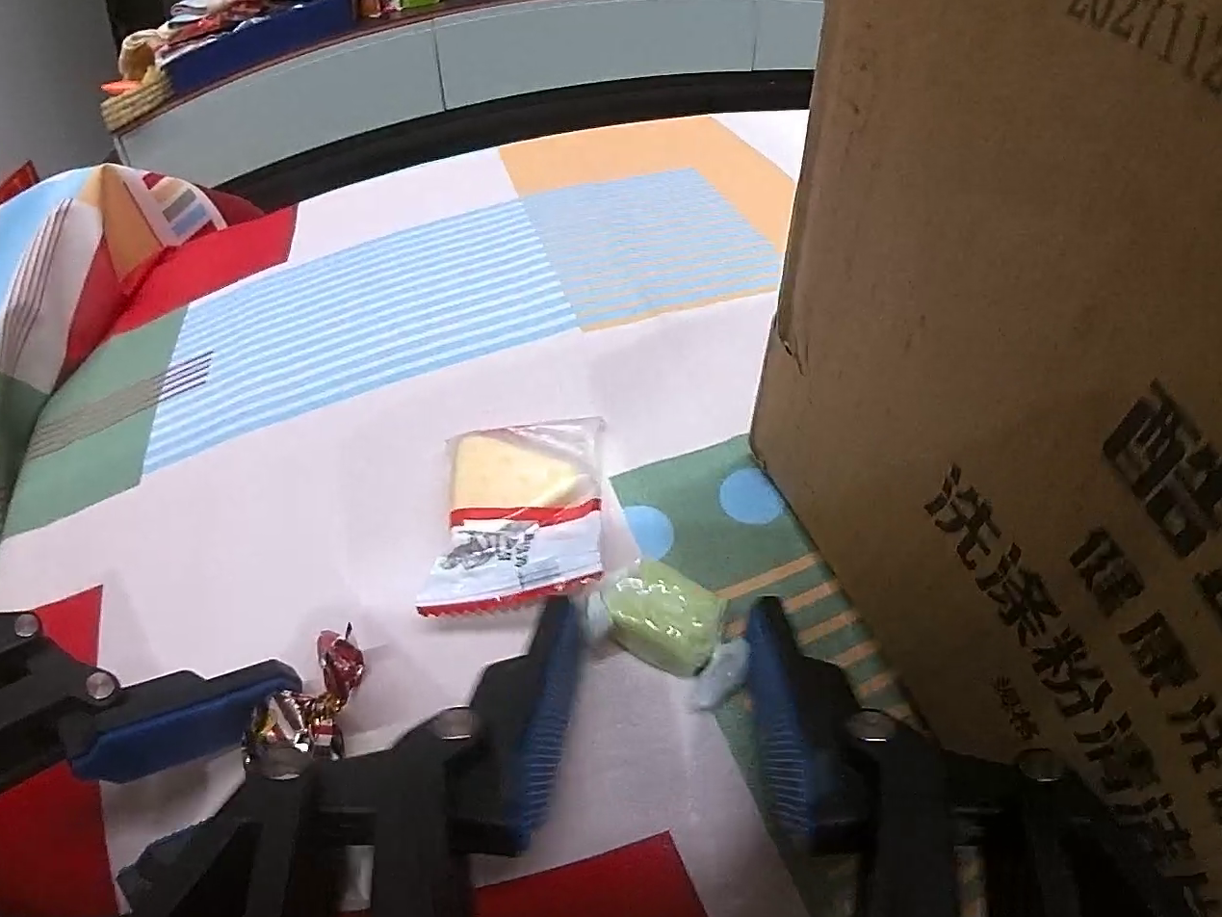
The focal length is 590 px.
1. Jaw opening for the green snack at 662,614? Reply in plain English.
The width of the green snack at 662,614 is 2.6 cm.
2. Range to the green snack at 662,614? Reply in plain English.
The camera is separated from the green snack at 662,614 by 11.8 cm.
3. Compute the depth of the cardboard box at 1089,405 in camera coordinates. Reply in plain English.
From where the picture was taken, the cardboard box at 1089,405 is about 5.3 cm away.
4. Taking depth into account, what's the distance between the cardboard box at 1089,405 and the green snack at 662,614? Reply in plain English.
Straight-line distance, the cardboard box at 1089,405 to the green snack at 662,614: 8.9 cm.
